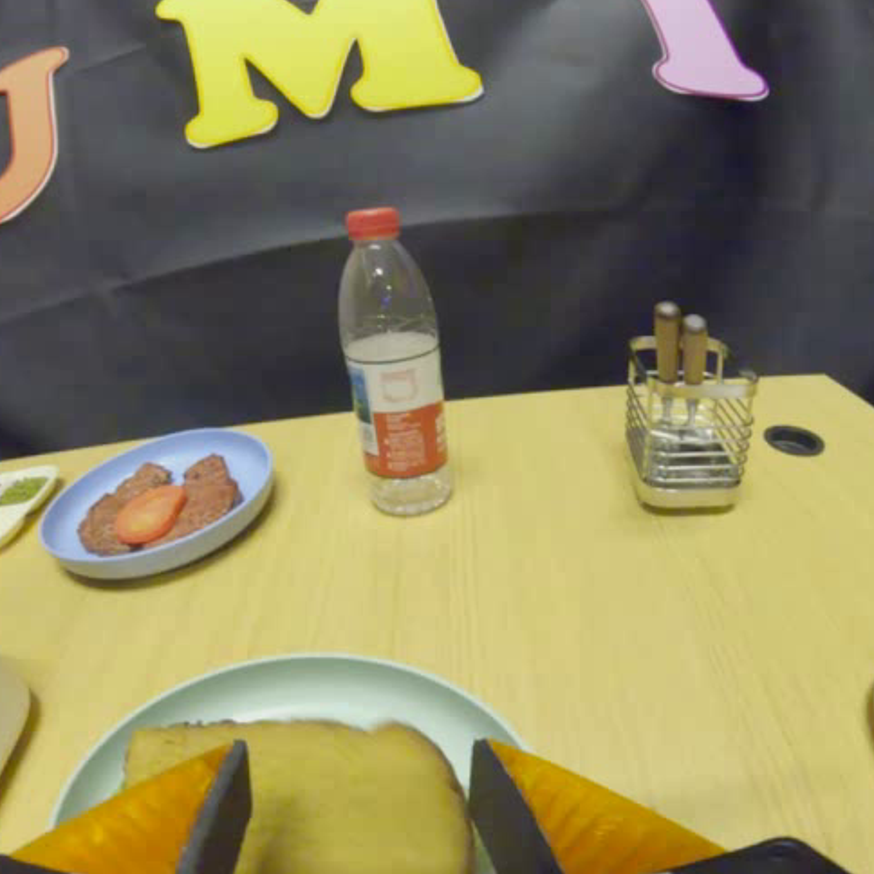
Which one is deeper in the image, the green plate at <360, 699> or the tomato slice?
Answer:
I think the tomato slice.
Would a 0.026m slot accommodate the red-capped bottle widthwise? (yes/no)
Answer:
No.
Could you check which is nearer to the camera, the red-capped bottle or the blue plate at <183, 446>?
Answer:
That's the red-capped bottle.
From the blue plate at <183, 446>, how far is the red-capped bottle at <392, 353>?
Answer:
Estimated: 0.280m.
